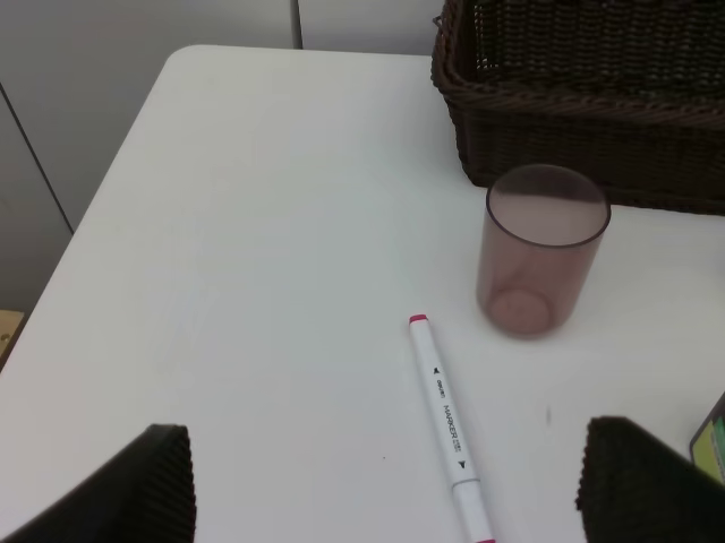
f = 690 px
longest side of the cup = 4.0 in.
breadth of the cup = 2.3 in.
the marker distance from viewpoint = 14.2 in.
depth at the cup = 13.4 in.
